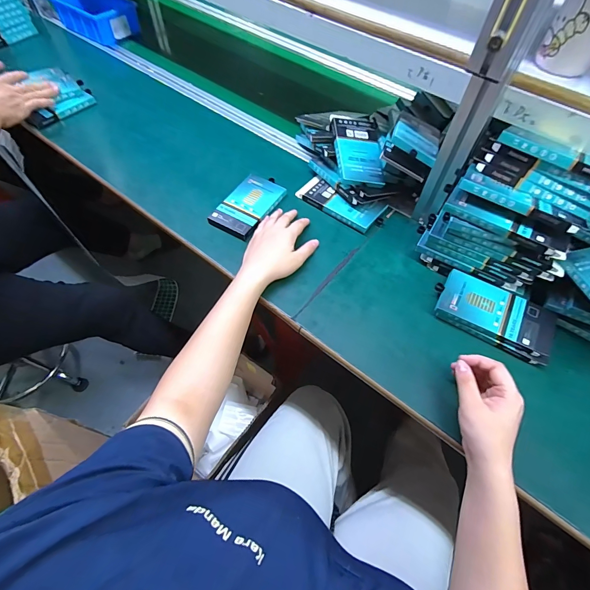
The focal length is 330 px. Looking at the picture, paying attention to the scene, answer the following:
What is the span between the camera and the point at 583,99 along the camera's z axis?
394 millimetres

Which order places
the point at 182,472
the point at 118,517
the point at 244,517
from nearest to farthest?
the point at 118,517 → the point at 244,517 → the point at 182,472

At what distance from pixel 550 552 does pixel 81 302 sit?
1382 mm

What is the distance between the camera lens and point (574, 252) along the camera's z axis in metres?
0.43

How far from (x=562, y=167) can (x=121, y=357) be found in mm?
1261

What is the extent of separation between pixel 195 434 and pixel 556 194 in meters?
0.53

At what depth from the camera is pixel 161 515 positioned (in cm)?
23.4

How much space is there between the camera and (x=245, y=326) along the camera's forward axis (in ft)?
1.56

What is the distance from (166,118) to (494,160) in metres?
0.64

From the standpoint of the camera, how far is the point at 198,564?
0.21 metres

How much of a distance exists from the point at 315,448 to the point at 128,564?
480 mm

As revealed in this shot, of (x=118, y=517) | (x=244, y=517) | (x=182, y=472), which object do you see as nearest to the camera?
(x=118, y=517)

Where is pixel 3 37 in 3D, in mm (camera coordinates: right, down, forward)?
(-716, -631, 853)

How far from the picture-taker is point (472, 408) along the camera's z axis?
364mm

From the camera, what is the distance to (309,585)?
239mm

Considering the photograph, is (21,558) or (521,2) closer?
(21,558)

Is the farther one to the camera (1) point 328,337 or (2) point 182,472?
(1) point 328,337

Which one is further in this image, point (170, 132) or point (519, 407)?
point (170, 132)

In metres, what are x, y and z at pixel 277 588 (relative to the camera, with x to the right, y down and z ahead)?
(-0.012, 0.206, 0.223)

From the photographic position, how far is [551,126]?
418 millimetres

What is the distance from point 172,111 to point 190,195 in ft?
0.80

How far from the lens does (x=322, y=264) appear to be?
53.5 cm

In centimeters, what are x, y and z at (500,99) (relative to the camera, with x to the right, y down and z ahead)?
(26.6, -25.1, 43.2)
